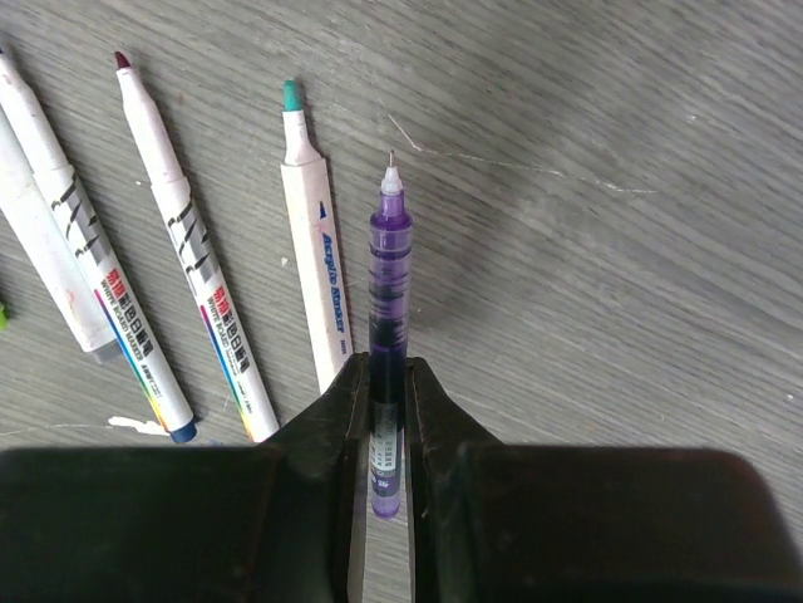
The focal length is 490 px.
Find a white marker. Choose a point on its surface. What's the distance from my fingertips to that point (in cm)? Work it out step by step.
Where the fingertips would meet: pixel (387, 366), depth ~ 14.9 cm
White marker: pixel (305, 176), depth ~ 13.2 cm
Ahead = object depth - fingertip depth = 13.2 - 14.9 = -1.7 cm
Right of the fingertips ~ -2.2 cm
Down from the fingertips ~ -5.3 cm
Total distance = sqrt(ahead**2 + right**2 + down**2) = sqrt((-1.7)**2 + (-2.2)**2 + (-5.3)**2) = 6.0 cm
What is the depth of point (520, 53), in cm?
12.5
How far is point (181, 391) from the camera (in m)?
0.175
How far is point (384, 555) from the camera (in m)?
0.216
